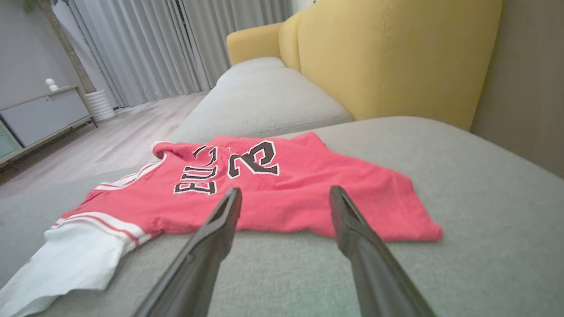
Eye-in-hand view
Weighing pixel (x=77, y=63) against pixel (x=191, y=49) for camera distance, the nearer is pixel (x=77, y=63).
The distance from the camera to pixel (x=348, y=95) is 657 mm.
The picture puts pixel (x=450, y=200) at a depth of 215 mm.
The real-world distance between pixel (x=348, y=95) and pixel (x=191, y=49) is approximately 3280 mm.
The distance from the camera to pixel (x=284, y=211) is 208 mm.
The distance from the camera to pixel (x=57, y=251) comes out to 230 mm.
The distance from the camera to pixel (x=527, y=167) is 250 mm.
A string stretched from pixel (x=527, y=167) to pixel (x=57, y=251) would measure 555 mm.
